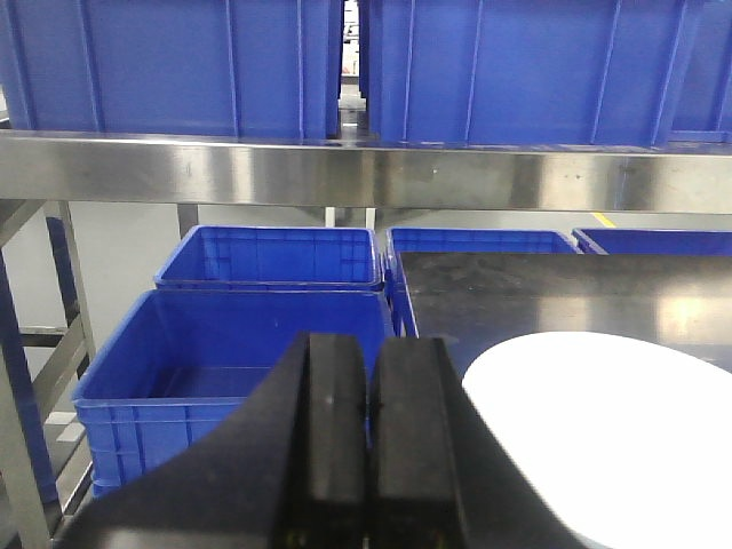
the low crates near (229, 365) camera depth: 104.3 centimeters
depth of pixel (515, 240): 116.6 centimeters
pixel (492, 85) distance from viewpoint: 56.9 centimeters
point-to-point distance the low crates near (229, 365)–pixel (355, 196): 61.3 centimeters
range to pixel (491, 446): 8.3 centimeters
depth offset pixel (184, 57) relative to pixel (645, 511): 28.8 centimeters
